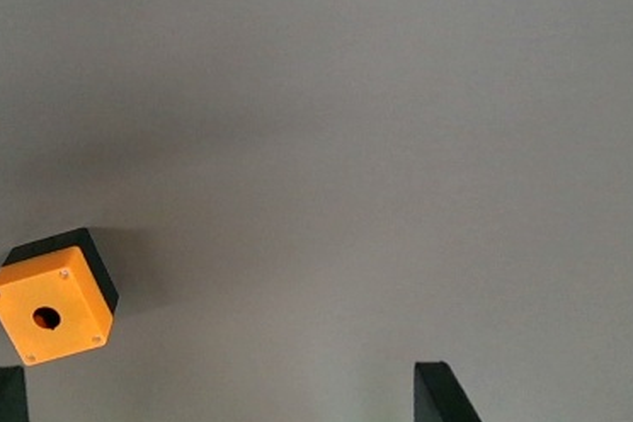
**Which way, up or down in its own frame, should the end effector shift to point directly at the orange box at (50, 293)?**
down

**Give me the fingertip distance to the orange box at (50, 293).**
approx. 387 millimetres

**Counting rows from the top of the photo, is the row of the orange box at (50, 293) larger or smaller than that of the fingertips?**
smaller

